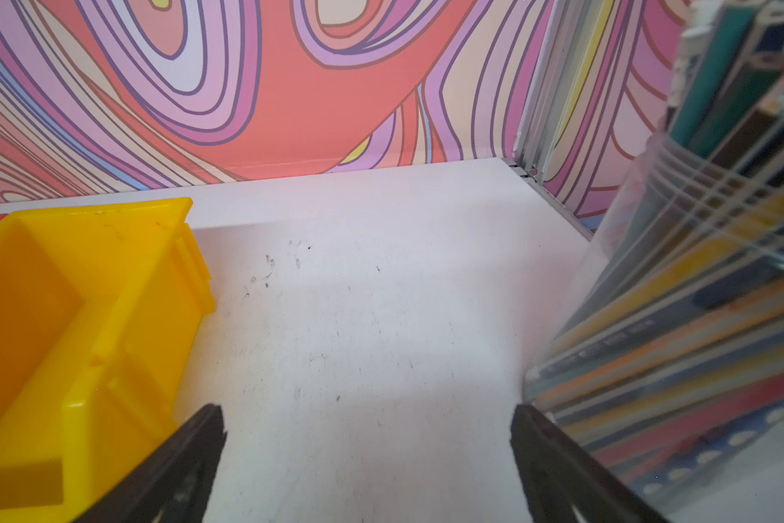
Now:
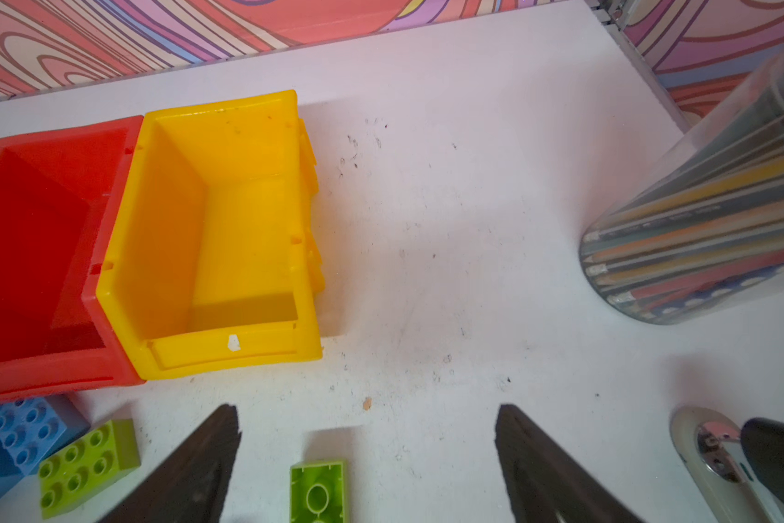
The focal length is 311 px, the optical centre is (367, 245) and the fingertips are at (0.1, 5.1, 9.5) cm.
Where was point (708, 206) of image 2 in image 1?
[639, 321]
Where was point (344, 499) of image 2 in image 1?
out of view
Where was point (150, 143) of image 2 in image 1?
out of view
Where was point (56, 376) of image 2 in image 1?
out of view
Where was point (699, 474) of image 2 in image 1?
out of view
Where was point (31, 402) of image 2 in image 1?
out of view
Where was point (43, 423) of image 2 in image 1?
out of view
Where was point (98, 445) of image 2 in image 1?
out of view
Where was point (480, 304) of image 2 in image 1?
[393, 475]
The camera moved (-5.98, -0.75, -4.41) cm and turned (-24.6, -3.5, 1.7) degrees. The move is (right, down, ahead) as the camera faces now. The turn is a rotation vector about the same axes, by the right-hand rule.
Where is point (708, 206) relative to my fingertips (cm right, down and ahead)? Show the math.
Same point in image 1: (639, 321)
Lens distortion: small
Corrected for the turn = (639, 321) rotated by (24.6, 3.5, -1.7) degrees = (673, 177)
Shift in x = 673 - 708 = -35 px
Pixels from centre = 673 - 367 = 306 px
Depth = (focal length × move right - pixels from centre × move ahead) / shift = (311 × (-5.98) - 306 × (-4.41)) / (-35) = (-1859.78 - (-1349.46)) / (-35) = -510.32 / (-35) = 14.6 cm
Right of the camera ≈ 16.1 cm
Down from the camera ≈ -1.7 cm
From the fingertips = (right, down, depth) - fingertips = (16.1, -1.7, 14.6) - (0.1, 5.1, 9.5) = (16.0, -6.8, 5.1) cm
If I closed now, would that point be between the fingertips? no
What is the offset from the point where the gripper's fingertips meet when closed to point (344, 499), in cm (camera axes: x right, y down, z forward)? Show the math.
Same point in image 1: out of view, so can't triangulate
Depth by eye ≈ 18.2 cm
Right of the camera ≈ -1.4 cm
Down from the camera ≈ 13.9 cm
From the fingertips = (right, down, depth) - fingertips = (-1.4, 13.9, 18.2) - (0.1, 5.1, 9.5) = (-1.5, 8.8, 8.7) cm
If I closed now, would that point be between the fingertips? no
